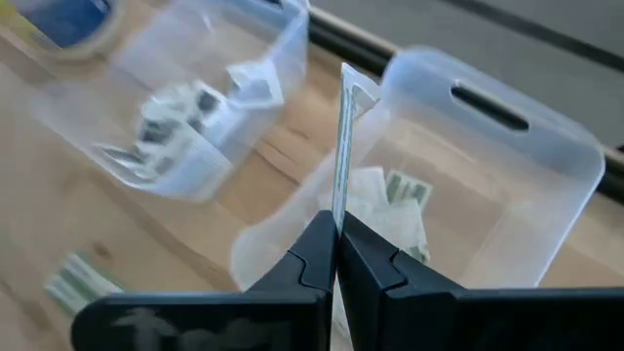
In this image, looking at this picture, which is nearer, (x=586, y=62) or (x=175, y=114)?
(x=175, y=114)

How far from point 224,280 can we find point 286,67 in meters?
0.184

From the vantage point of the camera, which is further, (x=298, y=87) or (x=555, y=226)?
(x=298, y=87)

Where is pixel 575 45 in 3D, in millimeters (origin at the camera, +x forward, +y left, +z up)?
(1056, -896, 431)

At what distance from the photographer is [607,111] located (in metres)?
0.931

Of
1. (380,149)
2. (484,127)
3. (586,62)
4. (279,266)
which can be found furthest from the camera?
(586,62)

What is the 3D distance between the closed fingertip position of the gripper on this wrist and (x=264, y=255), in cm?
16.1

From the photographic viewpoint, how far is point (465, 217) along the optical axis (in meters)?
0.250

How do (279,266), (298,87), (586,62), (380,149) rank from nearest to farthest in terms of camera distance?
(279,266)
(380,149)
(298,87)
(586,62)

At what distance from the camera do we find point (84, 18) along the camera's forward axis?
316 millimetres

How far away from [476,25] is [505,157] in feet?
3.563

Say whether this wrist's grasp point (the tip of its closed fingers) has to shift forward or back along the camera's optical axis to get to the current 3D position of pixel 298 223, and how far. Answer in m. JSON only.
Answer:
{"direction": "forward", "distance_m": 0.153}

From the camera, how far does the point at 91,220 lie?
0.280 meters

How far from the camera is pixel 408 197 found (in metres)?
0.241

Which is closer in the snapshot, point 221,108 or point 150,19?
point 221,108

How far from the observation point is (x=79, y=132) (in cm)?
31.5

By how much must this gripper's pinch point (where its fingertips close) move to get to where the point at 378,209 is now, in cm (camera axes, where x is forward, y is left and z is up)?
(12.7, -4.1, -0.8)

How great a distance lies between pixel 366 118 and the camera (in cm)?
28.5

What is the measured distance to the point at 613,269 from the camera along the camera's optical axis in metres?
0.227

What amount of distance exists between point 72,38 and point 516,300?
421 mm

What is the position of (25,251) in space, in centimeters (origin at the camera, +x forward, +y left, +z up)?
(27.6, 25.0, -6.8)

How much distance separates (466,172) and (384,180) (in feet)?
0.236

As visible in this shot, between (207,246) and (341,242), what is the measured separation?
0.662ft

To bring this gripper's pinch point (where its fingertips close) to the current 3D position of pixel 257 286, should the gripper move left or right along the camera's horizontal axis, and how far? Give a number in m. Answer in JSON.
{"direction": "left", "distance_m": 0.021}

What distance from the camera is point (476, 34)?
1.102 metres

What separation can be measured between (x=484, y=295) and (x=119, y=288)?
293mm

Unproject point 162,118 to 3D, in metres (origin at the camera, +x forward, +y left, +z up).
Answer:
(0.266, 0.124, 0.046)
